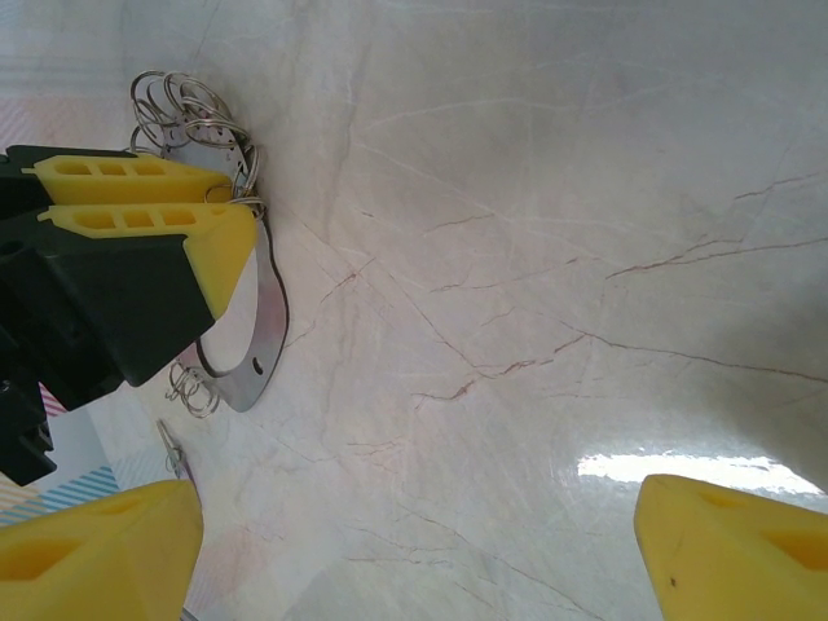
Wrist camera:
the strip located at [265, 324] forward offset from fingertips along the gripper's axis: 0.13 metres
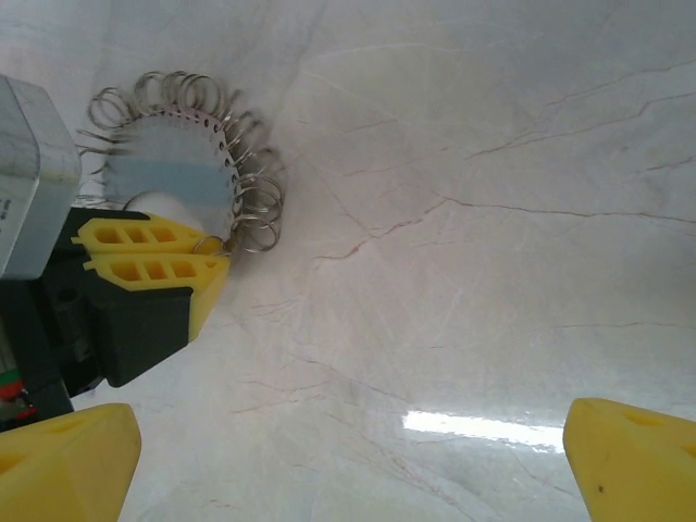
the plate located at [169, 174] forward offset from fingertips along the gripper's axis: 0.18 metres
